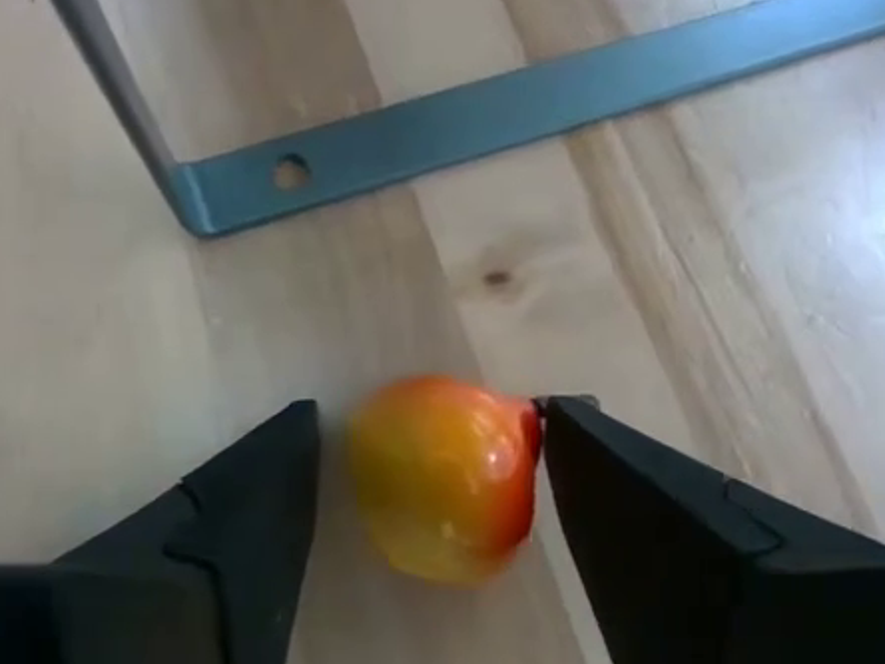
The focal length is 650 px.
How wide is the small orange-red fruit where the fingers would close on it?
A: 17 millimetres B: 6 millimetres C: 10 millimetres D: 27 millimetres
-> D
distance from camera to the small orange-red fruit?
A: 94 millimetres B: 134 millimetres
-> A
